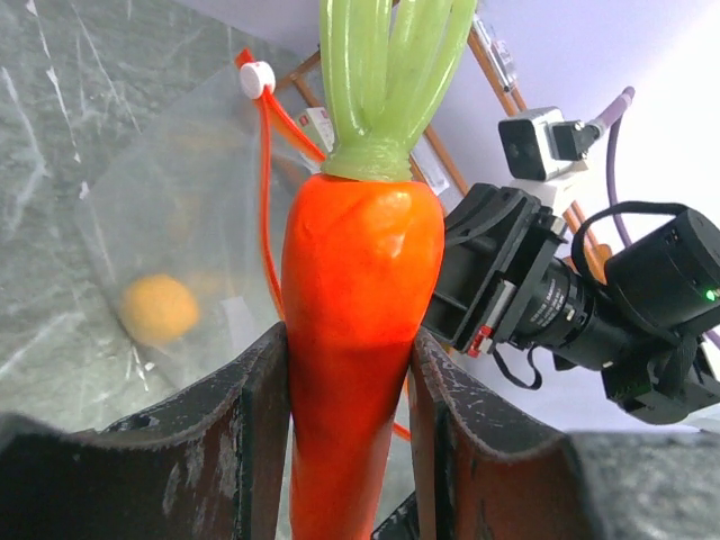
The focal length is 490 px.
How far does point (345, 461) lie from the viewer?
0.454 feet

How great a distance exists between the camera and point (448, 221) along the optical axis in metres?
0.306

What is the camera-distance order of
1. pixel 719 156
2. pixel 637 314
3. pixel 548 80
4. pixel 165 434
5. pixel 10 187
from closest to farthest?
1. pixel 165 434
2. pixel 637 314
3. pixel 10 187
4. pixel 719 156
5. pixel 548 80

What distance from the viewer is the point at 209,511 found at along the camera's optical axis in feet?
0.217

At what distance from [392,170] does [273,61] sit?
28.97 inches

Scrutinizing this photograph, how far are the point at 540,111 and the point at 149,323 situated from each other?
36.2 centimetres

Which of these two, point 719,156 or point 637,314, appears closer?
point 637,314

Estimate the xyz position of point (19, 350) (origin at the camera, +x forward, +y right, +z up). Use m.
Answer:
(0.354, -0.246, -0.058)

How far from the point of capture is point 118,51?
52.8 cm

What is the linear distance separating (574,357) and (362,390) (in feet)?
0.807

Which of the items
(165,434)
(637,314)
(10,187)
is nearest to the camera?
(165,434)

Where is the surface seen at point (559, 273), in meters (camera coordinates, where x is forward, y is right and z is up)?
(0.299, 0.125, -0.003)

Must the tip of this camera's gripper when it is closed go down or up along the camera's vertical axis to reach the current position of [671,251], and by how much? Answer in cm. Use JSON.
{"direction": "up", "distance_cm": 2.9}

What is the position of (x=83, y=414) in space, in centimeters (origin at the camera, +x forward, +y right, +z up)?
(37.2, -21.0, -11.0)

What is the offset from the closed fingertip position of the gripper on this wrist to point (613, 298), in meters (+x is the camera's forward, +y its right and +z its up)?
(0.150, 0.161, 0.000)

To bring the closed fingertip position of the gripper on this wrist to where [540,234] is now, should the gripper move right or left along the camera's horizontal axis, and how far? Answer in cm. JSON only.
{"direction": "right", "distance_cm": 10.7}

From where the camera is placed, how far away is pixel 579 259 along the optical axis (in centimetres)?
30.5

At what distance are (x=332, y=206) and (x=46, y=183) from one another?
404mm

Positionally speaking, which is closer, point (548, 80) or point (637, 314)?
point (637, 314)

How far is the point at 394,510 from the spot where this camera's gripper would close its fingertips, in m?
0.533

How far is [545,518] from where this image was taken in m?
0.036

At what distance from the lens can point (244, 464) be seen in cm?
8.1

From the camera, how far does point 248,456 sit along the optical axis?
0.273ft

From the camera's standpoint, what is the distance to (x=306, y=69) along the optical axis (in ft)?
2.244

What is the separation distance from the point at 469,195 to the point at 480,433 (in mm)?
260

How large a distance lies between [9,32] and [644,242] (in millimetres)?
546

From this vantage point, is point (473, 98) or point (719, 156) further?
point (473, 98)
